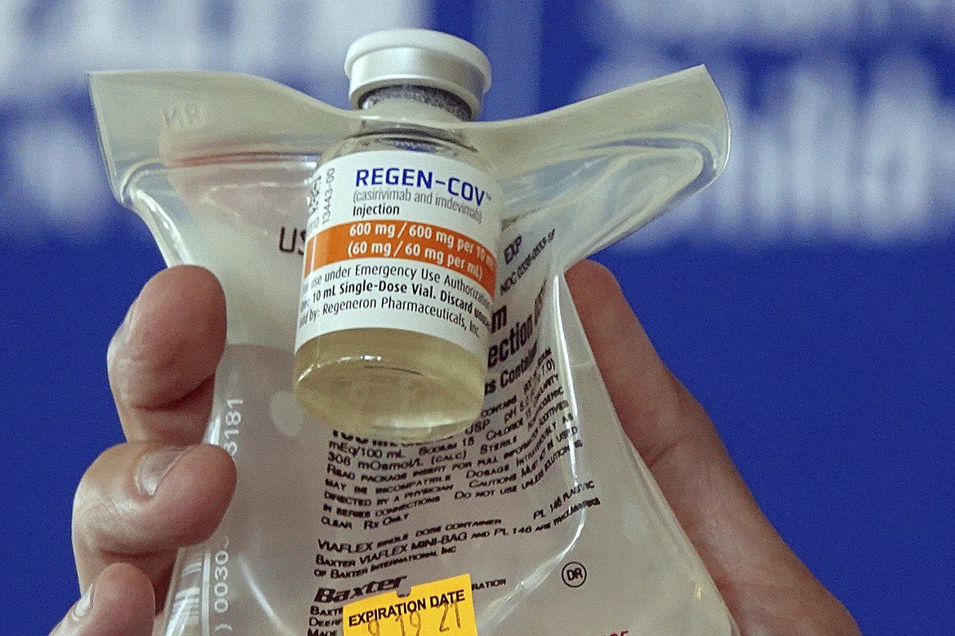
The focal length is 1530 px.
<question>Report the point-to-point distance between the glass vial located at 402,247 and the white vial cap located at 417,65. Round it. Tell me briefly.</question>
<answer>Roughly 1 in in a straight line.</answer>
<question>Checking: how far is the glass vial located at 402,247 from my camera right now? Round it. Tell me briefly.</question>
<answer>8 in from the camera.</answer>
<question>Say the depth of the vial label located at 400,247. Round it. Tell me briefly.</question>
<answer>Estimated at 8 in.</answer>
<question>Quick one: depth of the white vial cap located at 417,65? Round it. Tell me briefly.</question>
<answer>9 in.</answer>
